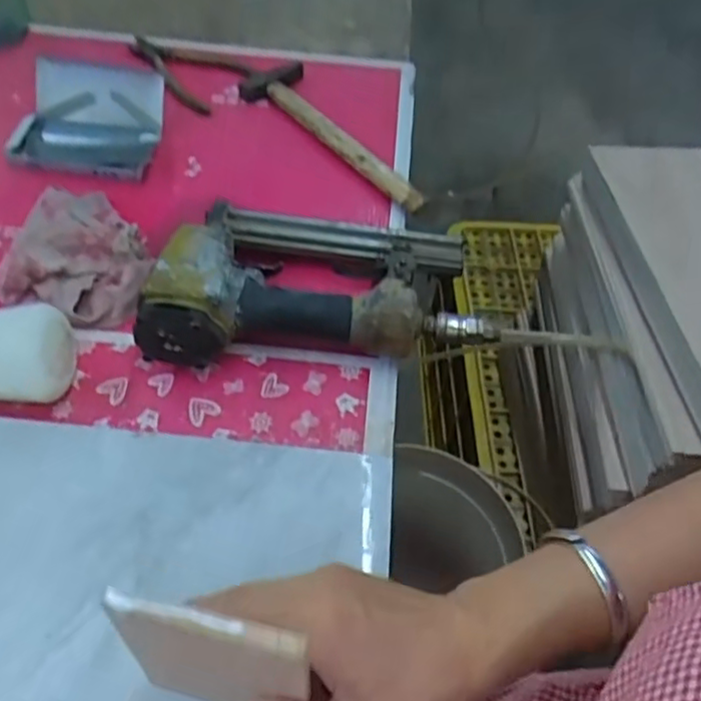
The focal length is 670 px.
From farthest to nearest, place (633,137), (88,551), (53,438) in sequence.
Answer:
(633,137) > (53,438) > (88,551)

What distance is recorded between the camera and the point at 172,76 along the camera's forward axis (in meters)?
0.712

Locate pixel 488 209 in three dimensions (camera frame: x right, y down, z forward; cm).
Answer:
(36.4, -37.2, 178.3)

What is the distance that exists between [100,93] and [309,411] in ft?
1.286

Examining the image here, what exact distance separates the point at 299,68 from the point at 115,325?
38.0cm

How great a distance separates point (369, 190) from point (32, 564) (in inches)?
16.26

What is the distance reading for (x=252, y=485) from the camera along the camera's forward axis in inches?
16.66

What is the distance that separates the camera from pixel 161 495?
1.374ft

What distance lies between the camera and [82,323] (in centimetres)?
50.1

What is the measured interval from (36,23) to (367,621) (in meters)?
0.747

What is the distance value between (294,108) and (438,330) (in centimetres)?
32.5

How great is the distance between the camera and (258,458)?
0.438 metres

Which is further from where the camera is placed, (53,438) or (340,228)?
(340,228)

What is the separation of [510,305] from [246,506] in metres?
0.754

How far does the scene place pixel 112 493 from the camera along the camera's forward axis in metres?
0.418

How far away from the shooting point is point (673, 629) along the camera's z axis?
232 mm

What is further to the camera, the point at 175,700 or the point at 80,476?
the point at 80,476

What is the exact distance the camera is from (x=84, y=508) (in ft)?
1.350

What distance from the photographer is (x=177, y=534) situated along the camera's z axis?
0.403 metres

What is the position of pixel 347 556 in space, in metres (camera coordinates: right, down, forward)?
(-0.001, 0.123, 0.404)

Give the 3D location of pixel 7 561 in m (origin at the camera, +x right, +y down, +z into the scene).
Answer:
(-0.198, 0.122, 0.390)

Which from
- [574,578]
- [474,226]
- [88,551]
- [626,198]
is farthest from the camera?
[474,226]

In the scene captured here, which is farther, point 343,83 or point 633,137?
point 633,137
